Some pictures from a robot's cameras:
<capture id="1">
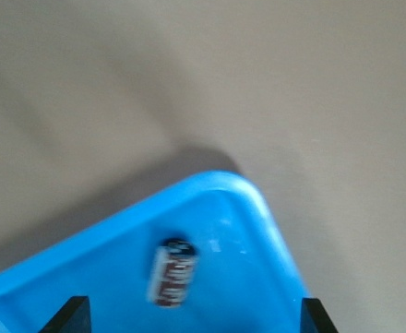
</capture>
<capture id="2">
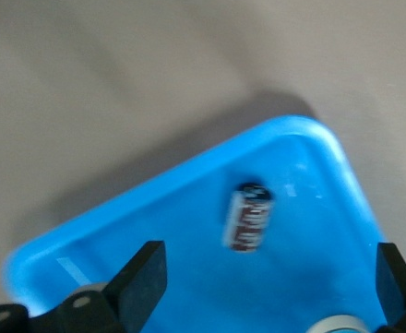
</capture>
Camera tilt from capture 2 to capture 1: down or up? up
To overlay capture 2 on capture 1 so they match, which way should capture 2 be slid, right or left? left
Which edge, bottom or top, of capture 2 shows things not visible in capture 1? bottom
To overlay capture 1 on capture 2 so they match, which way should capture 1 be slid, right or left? right
